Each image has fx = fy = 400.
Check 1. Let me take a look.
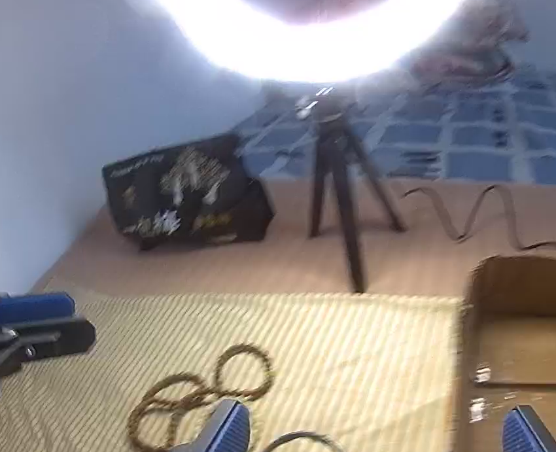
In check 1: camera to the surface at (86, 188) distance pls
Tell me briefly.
The surface at (86, 188) sits 0.746 metres from the camera.
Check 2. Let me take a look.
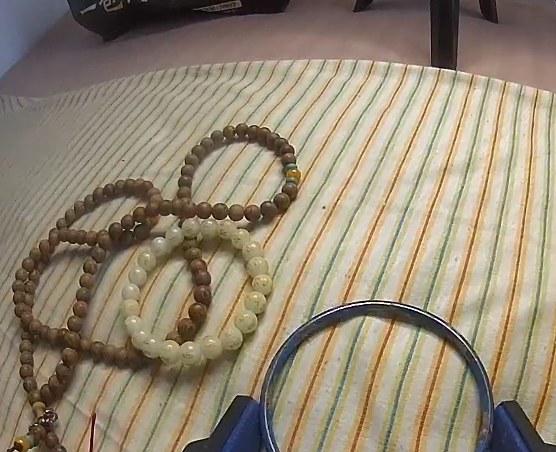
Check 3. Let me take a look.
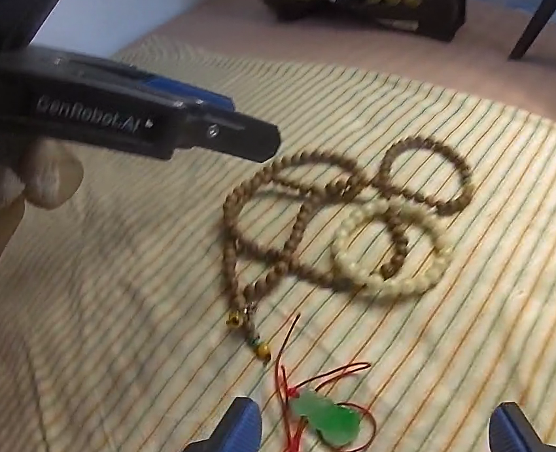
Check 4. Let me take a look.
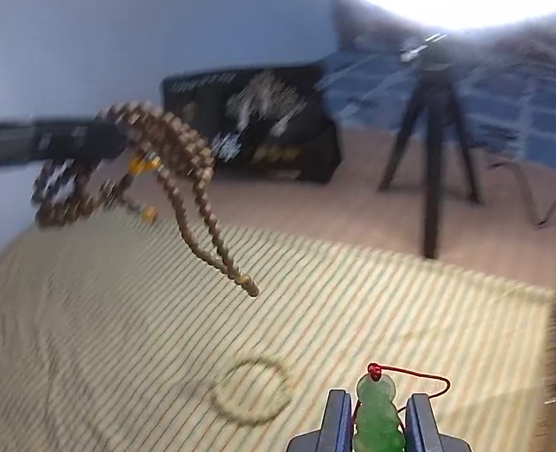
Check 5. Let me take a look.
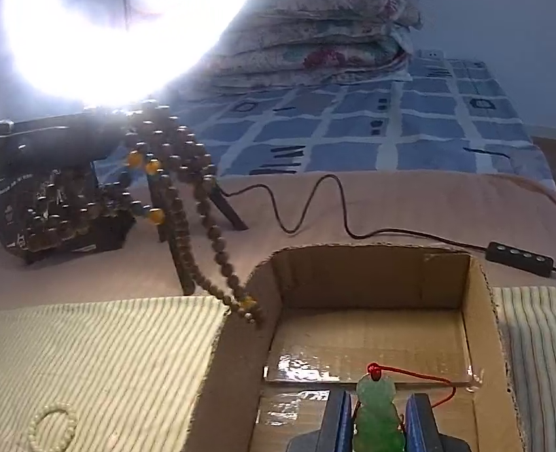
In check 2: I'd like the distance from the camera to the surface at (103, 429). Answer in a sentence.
The estimated depth of the surface at (103, 429) from the camera is 0.124 metres.
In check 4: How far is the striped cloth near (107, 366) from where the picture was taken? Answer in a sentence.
The range from the camera to the striped cloth near (107, 366) is 0.316 metres.
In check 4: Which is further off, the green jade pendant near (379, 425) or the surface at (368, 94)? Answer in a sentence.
Depth comparison of the green jade pendant near (379, 425) and the surface at (368, 94): the farther is the surface at (368, 94).
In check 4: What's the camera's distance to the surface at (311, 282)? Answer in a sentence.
In camera coordinates, the surface at (311, 282) has a depth of 0.349 metres.
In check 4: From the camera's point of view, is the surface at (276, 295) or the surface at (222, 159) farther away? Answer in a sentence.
Checking the surface at (222, 159) against the surface at (276, 295), the farther from the camera turns out to be the surface at (222, 159).
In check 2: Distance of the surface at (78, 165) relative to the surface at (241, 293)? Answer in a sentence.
The direct distance between the surface at (241, 293) and the surface at (78, 165) works out to 0.154 metres.
